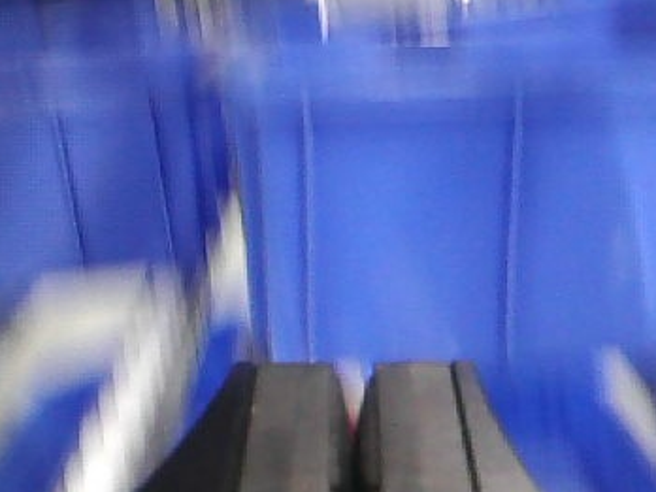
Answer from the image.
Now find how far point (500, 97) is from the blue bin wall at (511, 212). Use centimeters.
6.0 cm
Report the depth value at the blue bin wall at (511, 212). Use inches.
18.4 in
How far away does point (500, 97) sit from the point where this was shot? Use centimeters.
44.3 cm
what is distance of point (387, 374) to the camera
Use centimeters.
10.7 cm
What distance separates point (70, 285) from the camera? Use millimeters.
685 mm
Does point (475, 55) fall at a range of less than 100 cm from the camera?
Yes
